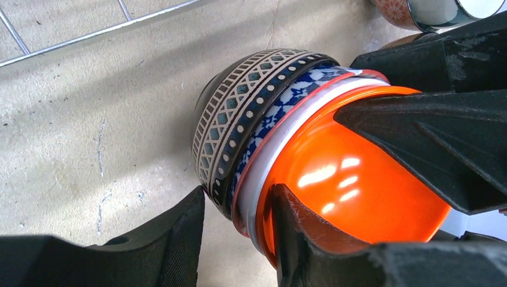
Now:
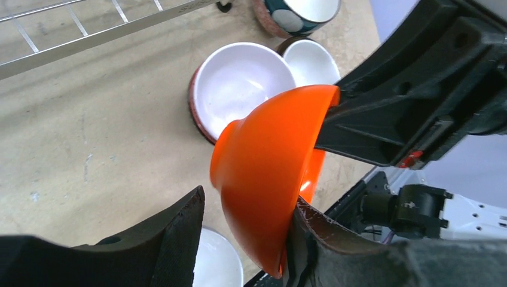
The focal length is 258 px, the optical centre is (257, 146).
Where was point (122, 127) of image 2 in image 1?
[159, 149]
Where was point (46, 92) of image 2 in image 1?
[40, 90]
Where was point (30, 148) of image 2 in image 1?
[10, 187]
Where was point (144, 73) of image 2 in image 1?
[201, 62]
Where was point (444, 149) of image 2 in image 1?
moved
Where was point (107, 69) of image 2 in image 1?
[145, 53]
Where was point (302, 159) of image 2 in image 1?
moved
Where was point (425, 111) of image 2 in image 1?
out of view
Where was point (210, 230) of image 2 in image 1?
moved
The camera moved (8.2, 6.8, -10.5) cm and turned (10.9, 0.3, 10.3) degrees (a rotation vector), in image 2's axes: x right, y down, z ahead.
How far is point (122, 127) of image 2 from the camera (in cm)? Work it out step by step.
In image 1: (159, 149)
Lens distortion: small
Without the rotation = (159, 149) rotated by (-10.9, -0.3, -10.3) degrees = (161, 217)
Disparity in y = 217 − 127 = 90 px
Pixels from centre = 217 − 146 = 71 px
Depth = (focal length × move down − pixels from centre × move ahead) ÷ disparity = (258 × 6.8 − 71 × (-10.5)) ÷ 90 = (1754.4 − (-745.5)) ÷ 90 = 2499.9 ÷ 90 = 27.8 cm
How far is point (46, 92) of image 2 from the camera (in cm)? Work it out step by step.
In image 1: (40, 90)
Lens distortion: small
Without the rotation = (40, 90) rotated by (-10.9, -0.3, -10.3) degrees = (37, 179)
Disparity in y = 179 − 92 = 87 px
Pixels from centre = 179 − 146 = 33 px
Depth = (focal length × move down − pixels from centre × move ahead) ÷ disparity = (258 × 6.8 − 33 × (-10.5)) ÷ 87 = (1754.4 − (-346.5)) ÷ 87 = 2100.9 ÷ 87 = 24.1 cm
